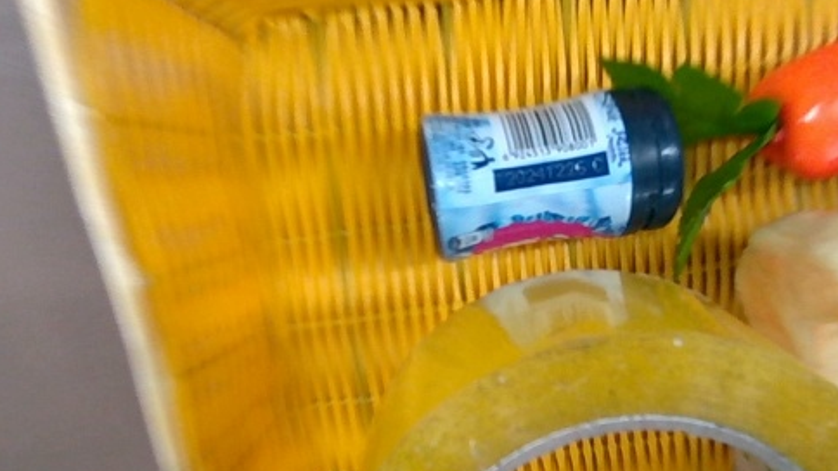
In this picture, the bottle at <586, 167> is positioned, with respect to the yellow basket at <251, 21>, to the right.
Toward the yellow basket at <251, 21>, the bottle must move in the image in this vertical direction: up.
